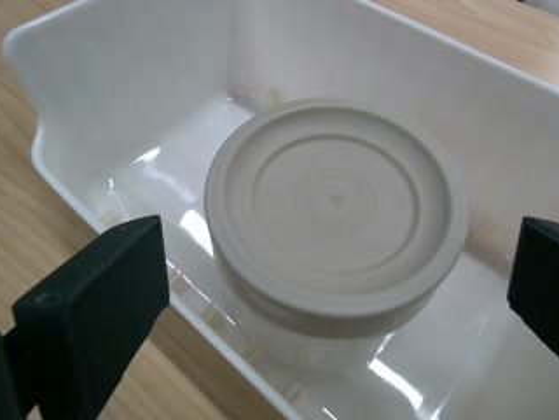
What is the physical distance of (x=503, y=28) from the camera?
0.316m

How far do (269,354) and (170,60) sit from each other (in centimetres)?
16.5

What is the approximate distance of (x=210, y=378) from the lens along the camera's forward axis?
0.171 meters

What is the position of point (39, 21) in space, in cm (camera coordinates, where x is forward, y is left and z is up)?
(16.1, 9.8, 7.7)

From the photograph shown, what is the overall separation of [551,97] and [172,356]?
0.630 ft

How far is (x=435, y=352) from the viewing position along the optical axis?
0.564ft

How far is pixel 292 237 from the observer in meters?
0.113

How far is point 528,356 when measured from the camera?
16.5 centimetres

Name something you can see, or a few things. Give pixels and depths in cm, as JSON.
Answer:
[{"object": "white tray", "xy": [91, 70], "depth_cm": 18.6}, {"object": "lidded jar", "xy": [336, 223], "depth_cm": 11.6}]

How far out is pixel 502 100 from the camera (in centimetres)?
15.1

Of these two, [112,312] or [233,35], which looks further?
[233,35]

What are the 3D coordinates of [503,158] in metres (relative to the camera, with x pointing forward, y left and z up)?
(0.164, -0.101, 0.023)

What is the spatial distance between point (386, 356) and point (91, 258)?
142 millimetres

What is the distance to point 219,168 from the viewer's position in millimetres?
120

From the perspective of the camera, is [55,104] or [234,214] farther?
[55,104]

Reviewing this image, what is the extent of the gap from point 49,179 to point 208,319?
0.093 metres

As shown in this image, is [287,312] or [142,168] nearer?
[287,312]

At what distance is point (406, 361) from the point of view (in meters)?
0.170
